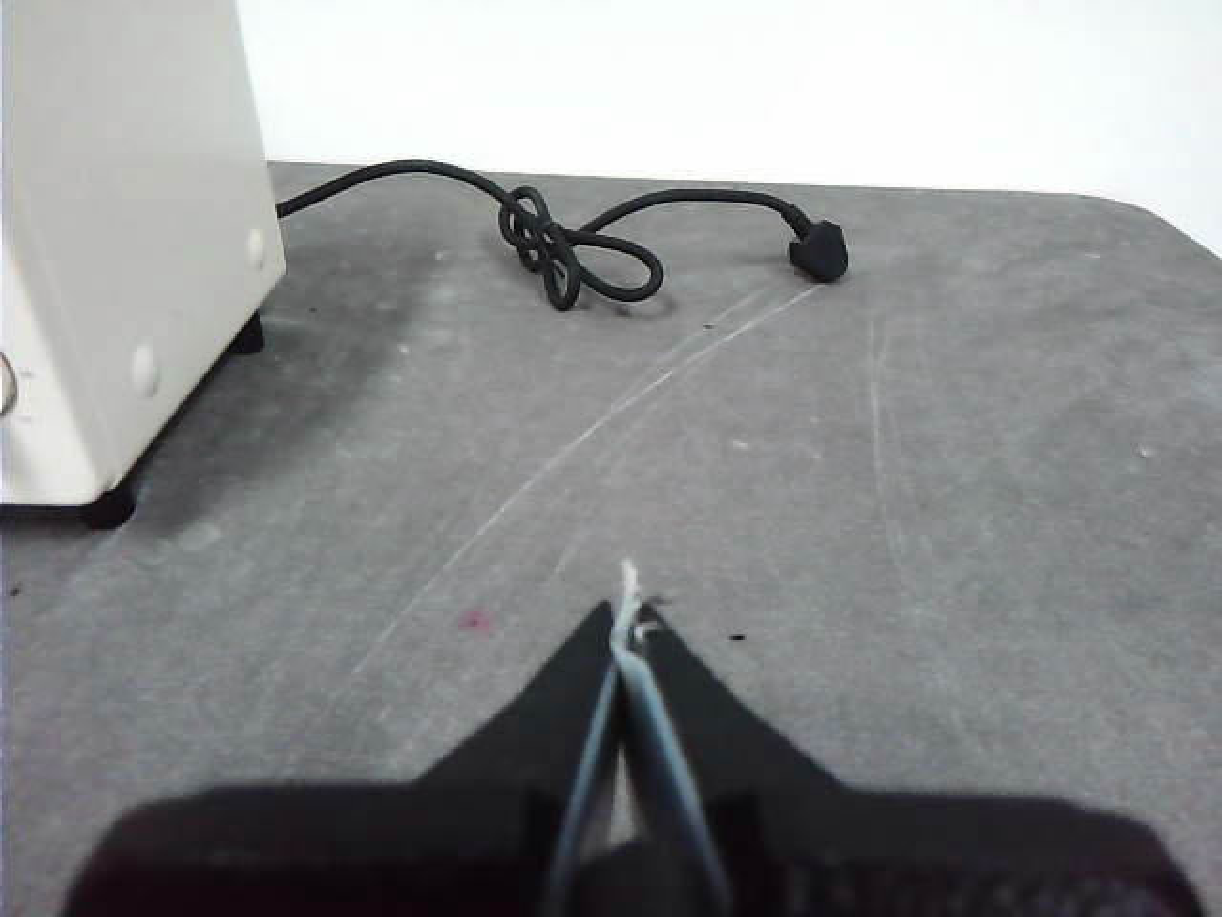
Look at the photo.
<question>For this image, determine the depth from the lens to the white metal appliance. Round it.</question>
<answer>12 in</answer>
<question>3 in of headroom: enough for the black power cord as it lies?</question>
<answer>yes</answer>
